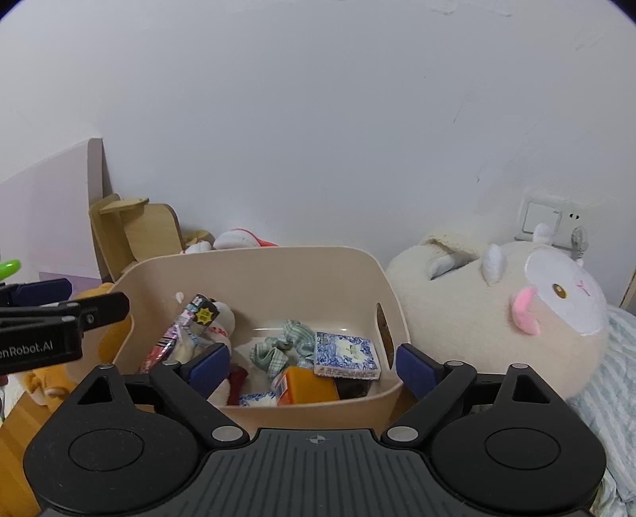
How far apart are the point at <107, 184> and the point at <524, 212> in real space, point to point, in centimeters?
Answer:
80.8 centimeters
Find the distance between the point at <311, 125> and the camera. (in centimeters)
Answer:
39.4 centimeters
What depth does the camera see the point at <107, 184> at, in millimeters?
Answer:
497 millimeters
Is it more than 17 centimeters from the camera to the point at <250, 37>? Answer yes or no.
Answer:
yes
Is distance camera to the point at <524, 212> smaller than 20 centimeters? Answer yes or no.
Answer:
no
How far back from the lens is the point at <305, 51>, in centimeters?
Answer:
33.2 centimeters
